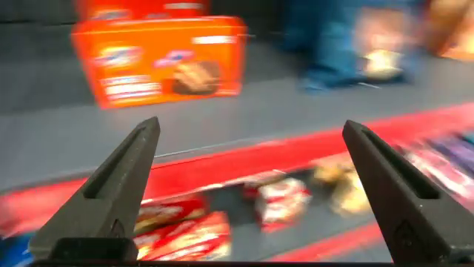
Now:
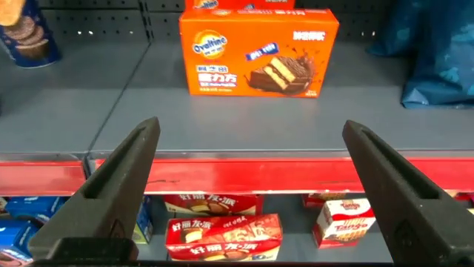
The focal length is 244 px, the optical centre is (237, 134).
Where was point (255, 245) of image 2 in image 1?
[204, 246]
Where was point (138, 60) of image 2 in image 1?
[35, 79]
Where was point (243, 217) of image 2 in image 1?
[188, 222]
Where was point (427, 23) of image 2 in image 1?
[311, 20]
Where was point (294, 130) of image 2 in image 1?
[216, 127]
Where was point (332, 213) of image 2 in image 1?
[266, 196]
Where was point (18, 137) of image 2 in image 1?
out of view
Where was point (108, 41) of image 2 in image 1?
out of view
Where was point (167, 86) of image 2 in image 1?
[76, 103]
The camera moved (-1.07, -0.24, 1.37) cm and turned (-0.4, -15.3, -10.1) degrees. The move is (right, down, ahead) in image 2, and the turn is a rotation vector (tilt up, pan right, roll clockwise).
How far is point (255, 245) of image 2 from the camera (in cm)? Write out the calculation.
Match in image 1: (204, 246)
Lens distortion: small
With the camera's turn undone = (204, 246) rotated by (0.4, 15.3, 10.1) degrees = (250, 241)
Parallax in x = 250 - 255 = -5 px, too small to triangulate
Estimated depth ~ 49.8 cm
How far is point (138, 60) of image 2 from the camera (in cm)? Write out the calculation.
Match in image 1: (35, 79)
Lens distortion: small
With the camera's turn undone = (35, 79) rotated by (0.4, 15.3, 10.1) degrees = (136, 61)
Parallax in x = 136 - 138 = -2 px, too small to triangulate
Estimated depth ~ 40.6 cm
